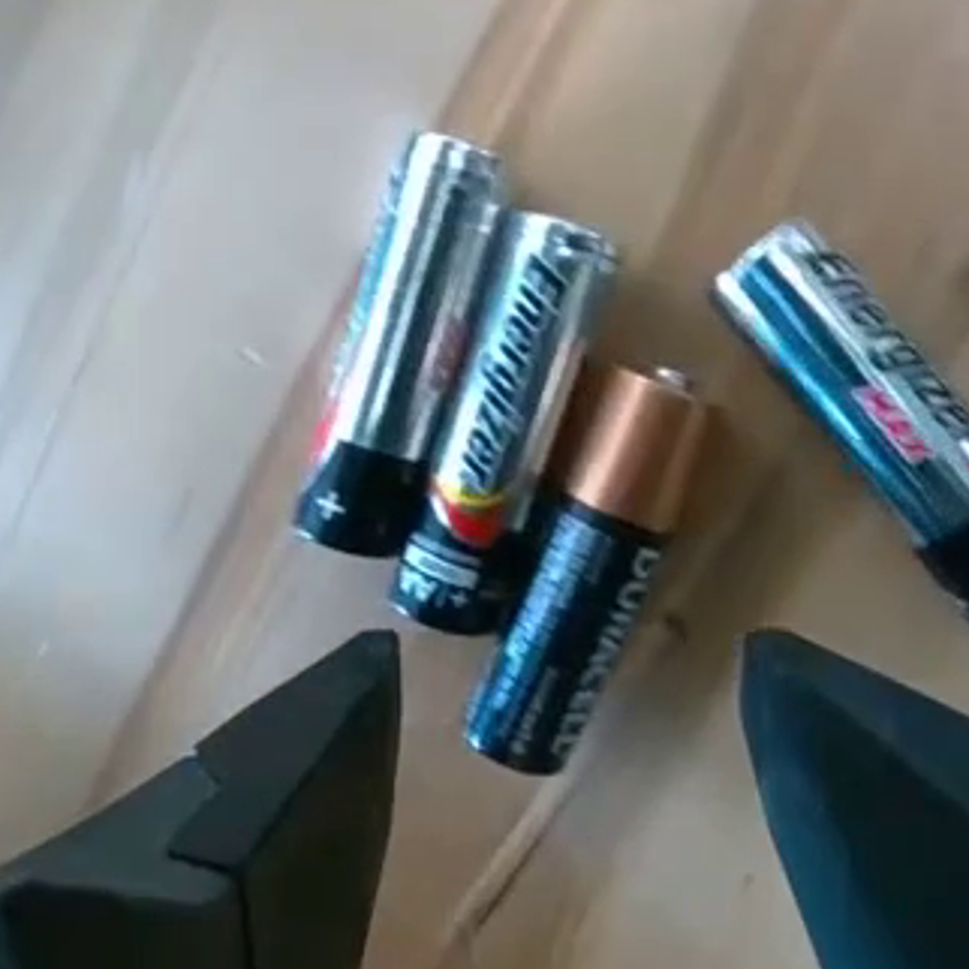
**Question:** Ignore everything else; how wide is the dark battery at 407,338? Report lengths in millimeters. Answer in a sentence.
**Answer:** That'd be about 14 millimeters.

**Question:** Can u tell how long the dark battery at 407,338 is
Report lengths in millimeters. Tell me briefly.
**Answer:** About 49 millimeters, I think.

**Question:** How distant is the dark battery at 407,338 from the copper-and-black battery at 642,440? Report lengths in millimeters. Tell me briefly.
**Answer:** 29 millimeters

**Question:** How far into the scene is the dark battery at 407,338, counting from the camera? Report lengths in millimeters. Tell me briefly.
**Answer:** Maybe 113 millimeters.

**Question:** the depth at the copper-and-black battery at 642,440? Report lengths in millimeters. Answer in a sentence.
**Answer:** It's about 110 millimeters away.

